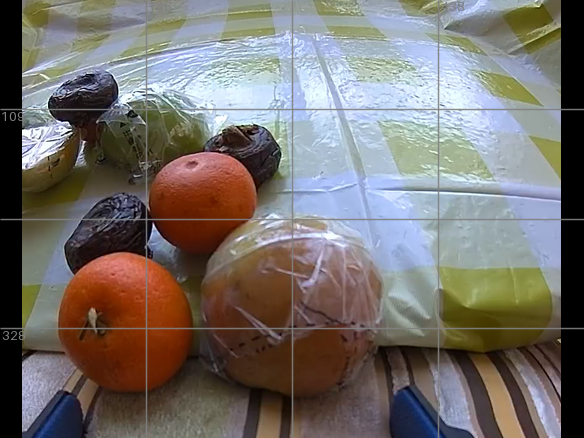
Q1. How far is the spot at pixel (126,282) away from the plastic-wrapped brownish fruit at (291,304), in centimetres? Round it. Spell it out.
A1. five centimetres

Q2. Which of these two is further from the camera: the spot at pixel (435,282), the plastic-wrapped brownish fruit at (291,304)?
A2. the spot at pixel (435,282)

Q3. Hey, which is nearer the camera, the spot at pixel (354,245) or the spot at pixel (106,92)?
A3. the spot at pixel (354,245)

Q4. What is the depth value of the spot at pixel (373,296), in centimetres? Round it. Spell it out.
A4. eleven centimetres

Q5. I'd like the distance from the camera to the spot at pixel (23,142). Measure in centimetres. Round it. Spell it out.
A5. eighteen centimetres

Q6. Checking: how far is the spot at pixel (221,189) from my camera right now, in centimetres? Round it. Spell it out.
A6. thirteen centimetres

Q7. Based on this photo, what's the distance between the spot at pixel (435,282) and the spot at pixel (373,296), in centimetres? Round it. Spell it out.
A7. four centimetres

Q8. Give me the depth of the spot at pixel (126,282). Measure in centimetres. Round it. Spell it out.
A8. ten centimetres

